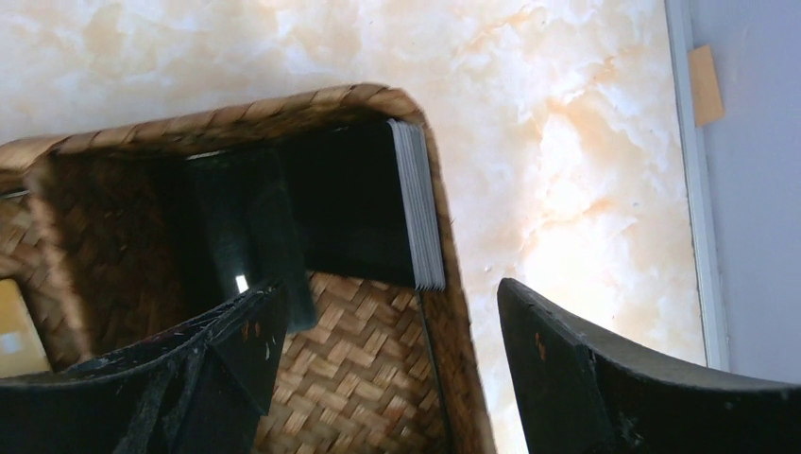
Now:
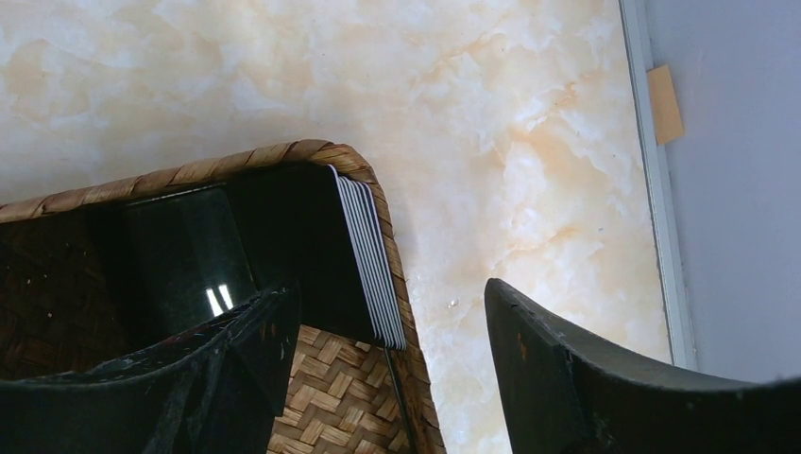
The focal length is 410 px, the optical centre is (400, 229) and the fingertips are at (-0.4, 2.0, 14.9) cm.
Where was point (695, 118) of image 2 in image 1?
[736, 99]
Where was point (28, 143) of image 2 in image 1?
[102, 98]
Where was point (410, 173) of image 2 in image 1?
[450, 140]
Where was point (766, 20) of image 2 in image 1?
out of view
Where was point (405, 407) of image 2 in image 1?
[438, 366]
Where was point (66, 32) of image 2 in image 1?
out of view
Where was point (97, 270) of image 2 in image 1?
[159, 215]
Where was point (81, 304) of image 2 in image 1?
[147, 243]
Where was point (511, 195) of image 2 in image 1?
[547, 165]
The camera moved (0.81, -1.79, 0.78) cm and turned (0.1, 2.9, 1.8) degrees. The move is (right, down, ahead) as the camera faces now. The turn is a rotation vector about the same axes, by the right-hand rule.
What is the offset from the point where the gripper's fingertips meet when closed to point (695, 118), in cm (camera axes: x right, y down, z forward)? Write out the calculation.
Match in image 1: (736, 99)
Lens distortion: small
With the camera's turn undone = (736, 99) rotated by (-0.1, -2.9, -1.8) degrees = (699, 95)
Shift in y = 95 - 118 = -23 px
Pixels from centre = 95 - 229 = -134 px
Depth = (focal length · move down - pixels from centre · move ahead) / shift = (410 · (-1.79) - (-134) · 0.78) / (-23) = (-733.9 - (-104.52)) / (-23) = -629.38 / (-23) = 27.4 cm
Right of the camera ≈ 20.0 cm
Down from the camera ≈ -7.5 cm
From the fingertips = (right, down, depth) - fingertips = (20.0, -7.5, 27.4) - (-0.4, 2.0, 14.9) = (20.4, -9.5, 12.5) cm
Between the fingers? no
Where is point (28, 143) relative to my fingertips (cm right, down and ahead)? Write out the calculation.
Match in image 1: (102, 98)
Lens distortion: small
With the camera's turn undone = (102, 98) rotated by (-0.1, -2.9, -1.8) degrees = (65, 104)
Shift in y = 104 - 143 = -39 px
Pixels from centre = 104 - 229 = -125 px
Depth = (focal length · move down - pixels from centre · move ahead) / shift = (410 · (-1.79) - (-125) · 0.78) / (-39) = (-733.9 - (-97.5)) / (-39) = -636.4 / (-39) = 16.3 cm
Right of the camera ≈ -15.0 cm
Down from the camera ≈ -3.5 cm
From the fingertips = (right, down, depth) - fingertips = (-15.0, -3.5, 16.3) - (-0.4, 2.0, 14.9) = (-14.6, -5.5, 1.4) cm
Between the fingers? no
